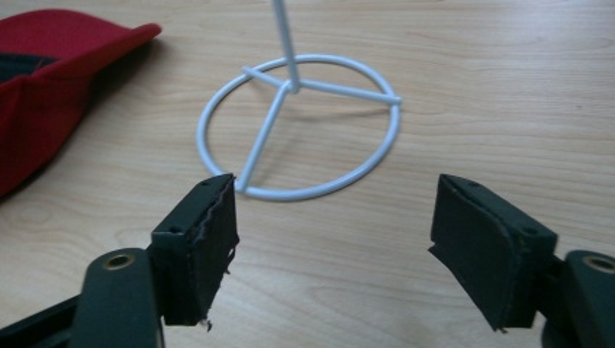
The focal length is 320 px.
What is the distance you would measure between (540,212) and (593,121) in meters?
0.077

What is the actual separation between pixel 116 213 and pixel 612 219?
25.9 centimetres

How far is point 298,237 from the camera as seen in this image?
6.38 inches

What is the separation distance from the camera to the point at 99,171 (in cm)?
21.2

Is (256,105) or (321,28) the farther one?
(321,28)

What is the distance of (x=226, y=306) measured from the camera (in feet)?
0.477

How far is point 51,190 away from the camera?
0.680ft

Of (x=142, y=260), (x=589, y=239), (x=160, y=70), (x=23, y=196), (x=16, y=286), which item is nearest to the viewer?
(x=142, y=260)

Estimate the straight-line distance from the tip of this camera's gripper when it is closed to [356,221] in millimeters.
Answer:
56

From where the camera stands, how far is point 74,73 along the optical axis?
0.224m

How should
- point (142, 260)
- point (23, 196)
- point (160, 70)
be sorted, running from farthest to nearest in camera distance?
point (160, 70) → point (23, 196) → point (142, 260)

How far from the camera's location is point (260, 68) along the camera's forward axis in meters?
0.252

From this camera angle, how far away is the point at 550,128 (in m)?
0.181

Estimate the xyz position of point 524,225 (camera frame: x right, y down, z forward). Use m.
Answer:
(0.047, 0.011, 0.067)

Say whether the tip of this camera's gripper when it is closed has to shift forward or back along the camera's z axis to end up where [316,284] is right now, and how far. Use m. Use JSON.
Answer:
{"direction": "forward", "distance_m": 0.033}

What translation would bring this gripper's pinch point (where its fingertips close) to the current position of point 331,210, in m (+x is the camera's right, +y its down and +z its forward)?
(0.004, 0.013, 0.056)

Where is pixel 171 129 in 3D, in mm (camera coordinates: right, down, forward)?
(-97, -32, 227)

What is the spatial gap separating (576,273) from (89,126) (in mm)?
292

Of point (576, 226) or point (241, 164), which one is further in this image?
point (241, 164)

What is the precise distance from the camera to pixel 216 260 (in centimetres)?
8.4

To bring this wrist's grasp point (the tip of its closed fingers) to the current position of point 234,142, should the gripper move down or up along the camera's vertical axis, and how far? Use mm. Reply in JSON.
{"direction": "up", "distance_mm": 27}

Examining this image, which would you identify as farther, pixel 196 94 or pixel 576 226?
pixel 196 94

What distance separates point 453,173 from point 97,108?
27.1cm

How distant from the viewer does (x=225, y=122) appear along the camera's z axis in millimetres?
223

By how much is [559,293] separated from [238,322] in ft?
0.395

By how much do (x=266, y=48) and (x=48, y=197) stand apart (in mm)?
197

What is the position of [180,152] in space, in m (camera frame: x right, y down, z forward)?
(-0.085, -0.014, 0.211)
